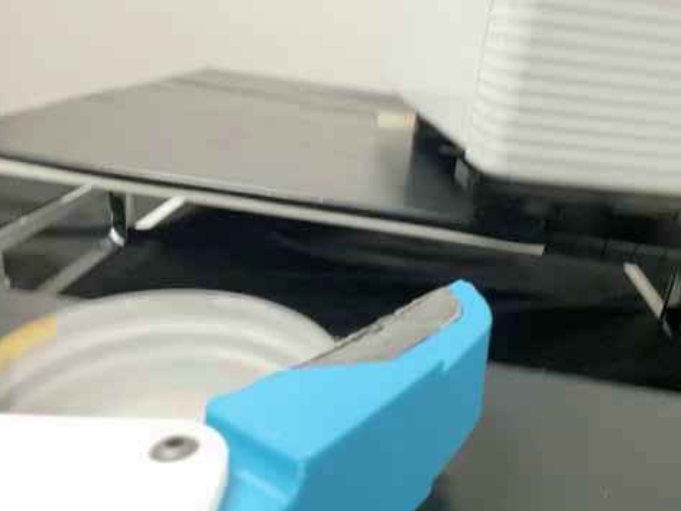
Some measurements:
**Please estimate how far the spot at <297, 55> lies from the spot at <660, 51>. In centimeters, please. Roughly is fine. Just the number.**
87

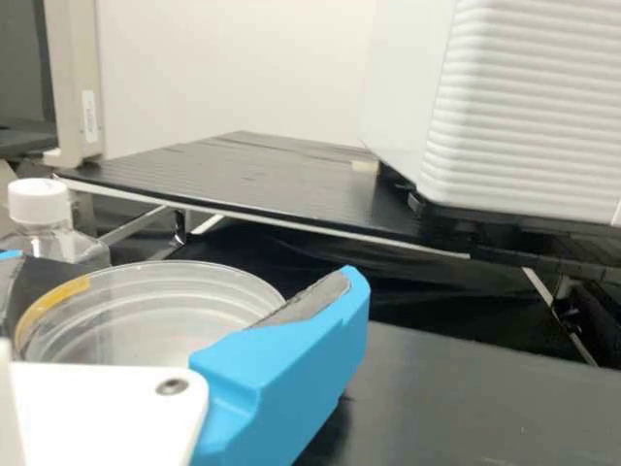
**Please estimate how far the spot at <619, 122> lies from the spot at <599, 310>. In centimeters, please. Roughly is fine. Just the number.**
36

